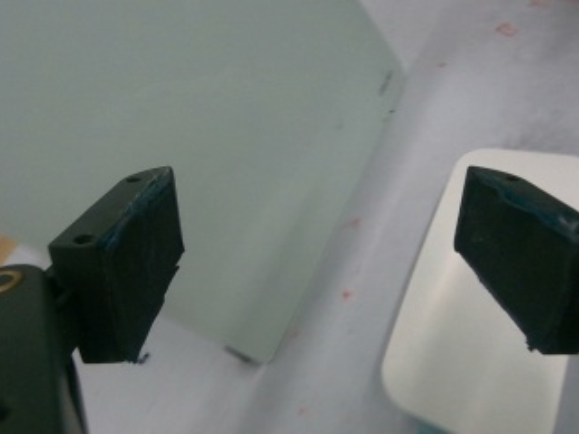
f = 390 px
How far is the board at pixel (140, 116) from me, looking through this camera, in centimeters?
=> 15.8 centimetres
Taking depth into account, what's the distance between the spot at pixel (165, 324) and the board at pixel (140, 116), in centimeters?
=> 14.2 centimetres
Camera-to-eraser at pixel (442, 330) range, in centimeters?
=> 18.1 centimetres
